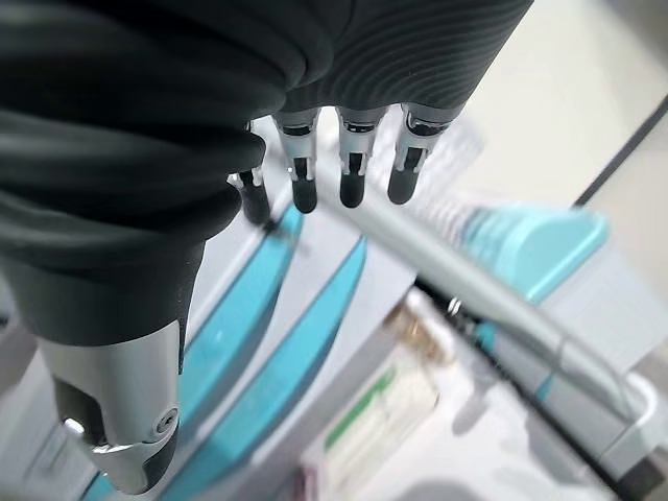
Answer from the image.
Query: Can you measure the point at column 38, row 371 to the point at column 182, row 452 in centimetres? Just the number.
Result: 19.8
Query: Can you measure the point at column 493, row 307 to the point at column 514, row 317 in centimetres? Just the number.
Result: 3.3
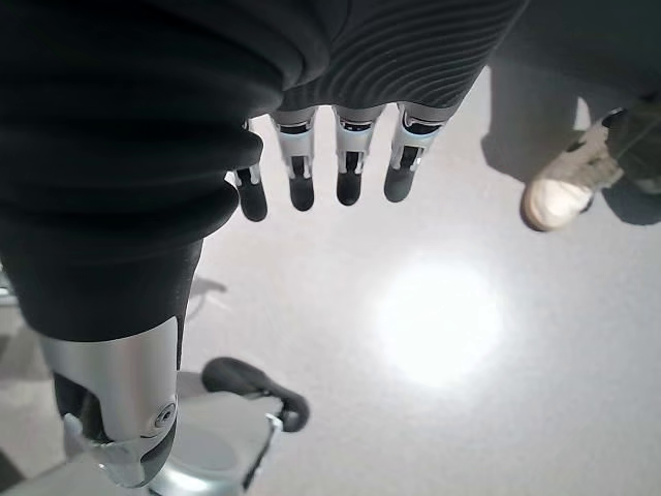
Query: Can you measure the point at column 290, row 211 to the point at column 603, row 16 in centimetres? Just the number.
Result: 70.3
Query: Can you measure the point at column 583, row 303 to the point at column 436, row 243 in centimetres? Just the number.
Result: 27.0
